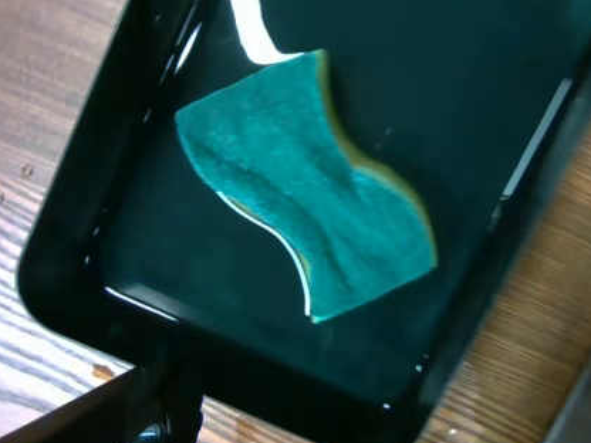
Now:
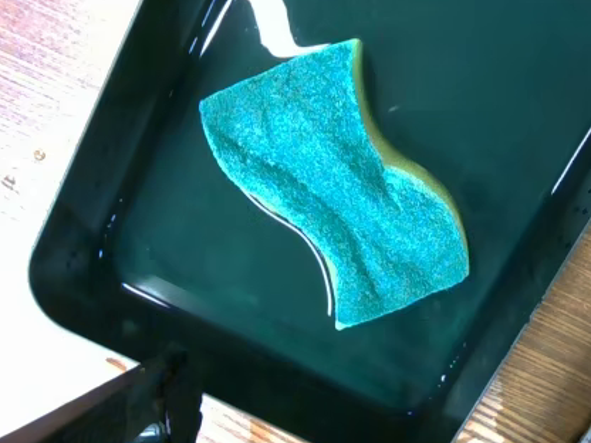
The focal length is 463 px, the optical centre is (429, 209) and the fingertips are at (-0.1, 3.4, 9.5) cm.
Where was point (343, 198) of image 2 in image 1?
[314, 197]
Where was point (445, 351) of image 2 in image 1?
[418, 340]
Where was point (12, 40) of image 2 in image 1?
[0, 65]
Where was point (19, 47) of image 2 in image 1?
[7, 71]
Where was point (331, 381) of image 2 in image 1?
[309, 374]
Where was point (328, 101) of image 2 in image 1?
[296, 107]
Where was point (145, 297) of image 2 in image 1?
[131, 302]
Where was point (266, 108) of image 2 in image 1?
[238, 116]
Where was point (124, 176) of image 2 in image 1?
[108, 188]
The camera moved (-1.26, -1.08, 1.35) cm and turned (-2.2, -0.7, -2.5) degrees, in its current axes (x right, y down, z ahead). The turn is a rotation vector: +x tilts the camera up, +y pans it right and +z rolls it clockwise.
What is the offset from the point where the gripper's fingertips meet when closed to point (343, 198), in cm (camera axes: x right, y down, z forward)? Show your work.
Match in image 1: (314, 197)
Lens distortion: small
Corrected for the turn = (314, 197) rotated by (2.2, 0.7, 2.5) degrees = (321, 174)
Shift in y = 174 − 198 = -24 px
Pixels from centre = 174 − 209 = -35 px
Depth = (focal length × move down − pixels from centre × move ahead) ÷ shift = (463 × (-1.08) − (-35) × 1.35) ÷ (-24) = (-500.04 − (-47.25)) ÷ (-24) = -452.79 ÷ (-24) = 18.9 cm
Right of the camera = (x − centre x) × depth ÷ focal length = (343 − 429) × 18.9 ÷ 463 = -3.5 cm
Down from the camera = (y − centre y) × depth ÷ focal length = (198 − 209) × 18.9 ÷ 463 = -0.4 cm
Offset = (right, down, depth) − fingertips = (-3.5, -0.4, 18.9) − (-0.1, 3.4, 9.5) = (-3.4, -3.8, 9.4) cm
Between the fingers? no
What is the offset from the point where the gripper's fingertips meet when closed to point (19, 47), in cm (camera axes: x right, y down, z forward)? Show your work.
Match in image 1: (7, 71)
Lens distortion: small, but there's too little parallax to triangulate reliably
Depth ≈ 20.2 cm
Right of the camera ≈ -18.2 cm
Down from the camera ≈ -7.2 cm
Offset = (right, down, depth) − fingertips = (-18.2, -7.2, 20.2) − (-0.1, 3.4, 9.5) = (-18.1, -10.6, 10.7) cm
Between the fingers? no
